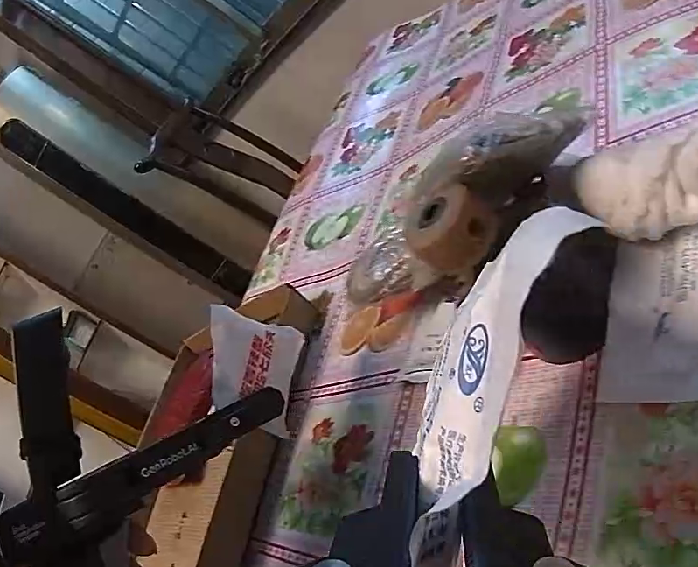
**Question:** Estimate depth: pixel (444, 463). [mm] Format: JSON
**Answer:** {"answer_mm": 111}

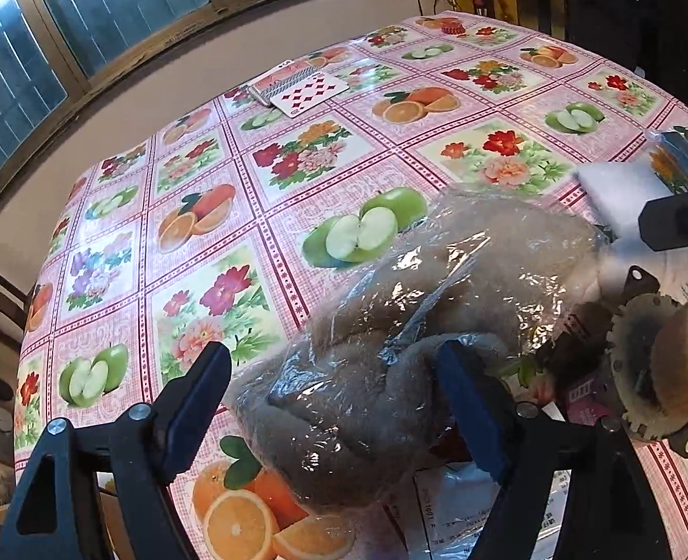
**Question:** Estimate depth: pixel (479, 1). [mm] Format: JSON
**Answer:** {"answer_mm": 868}

